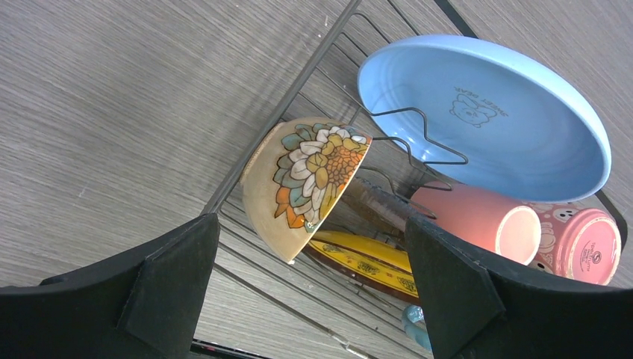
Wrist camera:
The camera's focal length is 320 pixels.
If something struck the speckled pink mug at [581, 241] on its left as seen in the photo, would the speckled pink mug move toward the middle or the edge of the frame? the edge
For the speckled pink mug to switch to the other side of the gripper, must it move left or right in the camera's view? left
